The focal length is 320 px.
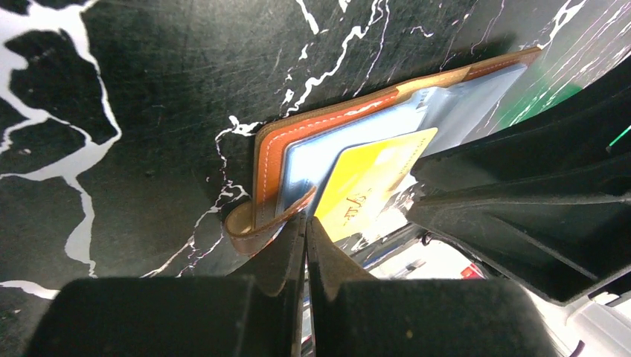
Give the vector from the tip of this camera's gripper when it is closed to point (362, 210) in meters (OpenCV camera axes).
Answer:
(0.031, -0.002, 0.026)

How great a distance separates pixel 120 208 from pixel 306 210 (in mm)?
71

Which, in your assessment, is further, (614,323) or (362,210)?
(614,323)

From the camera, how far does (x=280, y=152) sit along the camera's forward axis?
0.105 meters

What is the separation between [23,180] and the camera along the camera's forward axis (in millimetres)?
67

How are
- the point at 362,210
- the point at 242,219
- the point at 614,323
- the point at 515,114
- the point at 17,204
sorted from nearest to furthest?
the point at 17,204 → the point at 242,219 → the point at 362,210 → the point at 515,114 → the point at 614,323

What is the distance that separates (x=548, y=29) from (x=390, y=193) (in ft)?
0.395

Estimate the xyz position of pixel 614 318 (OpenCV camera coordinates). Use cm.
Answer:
(35.6, 16.0, 37.3)

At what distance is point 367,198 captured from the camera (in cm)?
16.7

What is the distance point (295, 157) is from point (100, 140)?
5.6 centimetres

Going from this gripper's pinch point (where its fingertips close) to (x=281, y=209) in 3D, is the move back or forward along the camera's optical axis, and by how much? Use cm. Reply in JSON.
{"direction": "back", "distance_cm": 2.0}

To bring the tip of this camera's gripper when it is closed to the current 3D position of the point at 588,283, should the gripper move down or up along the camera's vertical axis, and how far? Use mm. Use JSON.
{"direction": "down", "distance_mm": 26}

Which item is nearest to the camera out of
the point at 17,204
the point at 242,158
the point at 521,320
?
the point at 521,320

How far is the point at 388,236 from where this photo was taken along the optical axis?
39.7cm

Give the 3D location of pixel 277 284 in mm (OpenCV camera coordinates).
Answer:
(-7, 23, 71)

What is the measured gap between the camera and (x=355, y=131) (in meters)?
0.116

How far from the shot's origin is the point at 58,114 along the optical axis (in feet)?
0.201

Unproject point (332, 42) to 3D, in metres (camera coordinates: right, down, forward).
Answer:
(0.006, -0.038, 0.088)

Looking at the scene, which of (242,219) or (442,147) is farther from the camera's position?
(442,147)

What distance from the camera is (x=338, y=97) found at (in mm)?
109

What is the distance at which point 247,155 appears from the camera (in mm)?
105

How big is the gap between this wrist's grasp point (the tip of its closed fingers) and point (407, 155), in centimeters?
5.8

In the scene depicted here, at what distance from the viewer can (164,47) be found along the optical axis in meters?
0.063

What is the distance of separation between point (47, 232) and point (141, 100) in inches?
1.78

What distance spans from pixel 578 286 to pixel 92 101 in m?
0.188

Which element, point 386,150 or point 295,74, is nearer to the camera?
point 295,74

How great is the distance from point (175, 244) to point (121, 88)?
0.236 ft
